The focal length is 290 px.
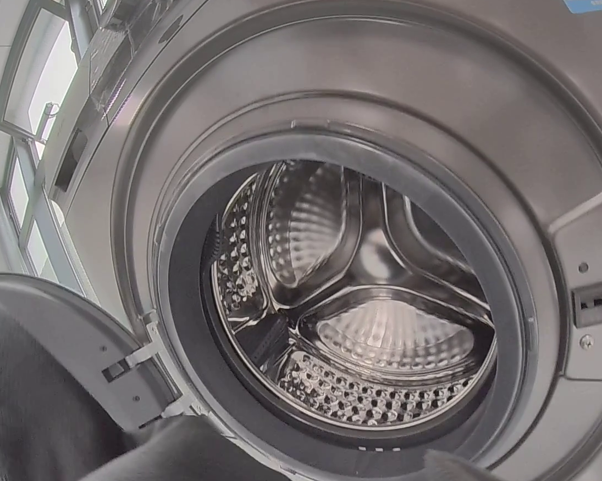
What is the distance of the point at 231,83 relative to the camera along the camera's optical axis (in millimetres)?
179

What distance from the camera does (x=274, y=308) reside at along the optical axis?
1.869 ft

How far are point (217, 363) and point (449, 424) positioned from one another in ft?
0.83

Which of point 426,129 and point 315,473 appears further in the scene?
point 315,473

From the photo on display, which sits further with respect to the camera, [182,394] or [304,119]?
[182,394]

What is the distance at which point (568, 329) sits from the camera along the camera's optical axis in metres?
0.11

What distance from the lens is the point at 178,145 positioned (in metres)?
0.21

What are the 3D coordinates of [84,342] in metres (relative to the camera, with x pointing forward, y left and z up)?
(0.246, 0.232, -0.097)

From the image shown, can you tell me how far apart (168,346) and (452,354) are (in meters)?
0.43

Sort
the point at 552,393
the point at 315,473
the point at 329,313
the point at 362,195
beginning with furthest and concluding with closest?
the point at 329,313, the point at 362,195, the point at 315,473, the point at 552,393

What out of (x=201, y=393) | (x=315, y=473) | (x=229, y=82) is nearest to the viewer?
(x=229, y=82)

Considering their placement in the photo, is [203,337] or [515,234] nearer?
[515,234]

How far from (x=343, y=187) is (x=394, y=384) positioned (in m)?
0.36

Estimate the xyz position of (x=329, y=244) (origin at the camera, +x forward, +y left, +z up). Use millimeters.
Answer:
(485, -47, -6)

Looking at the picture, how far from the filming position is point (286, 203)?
0.52 meters

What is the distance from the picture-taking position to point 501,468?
0.14m

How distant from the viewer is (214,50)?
0.17 meters

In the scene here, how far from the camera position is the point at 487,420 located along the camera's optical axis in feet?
0.45

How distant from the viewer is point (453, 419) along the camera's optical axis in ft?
0.66

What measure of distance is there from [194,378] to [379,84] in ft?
1.01

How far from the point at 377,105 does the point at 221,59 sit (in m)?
0.11

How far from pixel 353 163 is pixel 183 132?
137mm

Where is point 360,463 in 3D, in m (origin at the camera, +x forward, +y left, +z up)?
(0.226, -0.062, -0.221)
